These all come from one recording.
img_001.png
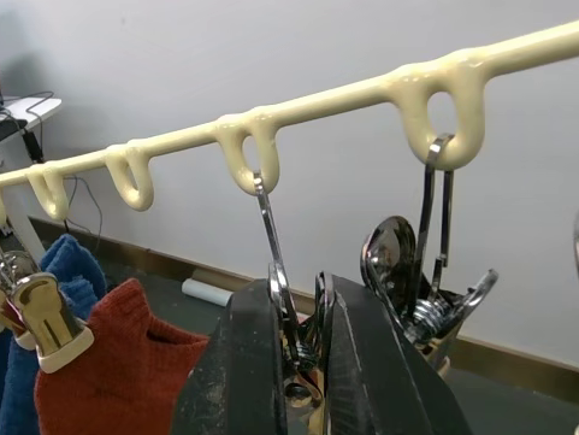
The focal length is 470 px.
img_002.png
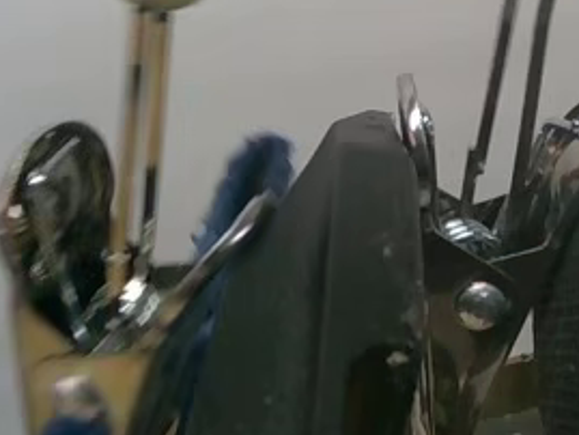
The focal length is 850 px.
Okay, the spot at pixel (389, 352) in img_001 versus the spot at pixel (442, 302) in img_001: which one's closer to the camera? The spot at pixel (389, 352) in img_001.
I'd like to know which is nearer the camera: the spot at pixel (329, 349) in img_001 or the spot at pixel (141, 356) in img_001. The spot at pixel (329, 349) in img_001.
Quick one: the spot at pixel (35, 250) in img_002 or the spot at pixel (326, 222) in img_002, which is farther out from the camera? The spot at pixel (35, 250) in img_002.
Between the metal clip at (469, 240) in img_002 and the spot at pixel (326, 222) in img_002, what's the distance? 1.8 cm.
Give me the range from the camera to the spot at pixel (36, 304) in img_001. 14.0 cm.
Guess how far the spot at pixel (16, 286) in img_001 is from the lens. 14.0 cm.
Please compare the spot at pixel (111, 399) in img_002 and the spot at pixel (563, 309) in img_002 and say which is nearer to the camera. The spot at pixel (563, 309) in img_002.
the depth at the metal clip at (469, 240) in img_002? 8.9 cm.
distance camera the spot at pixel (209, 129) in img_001 12.6 cm.
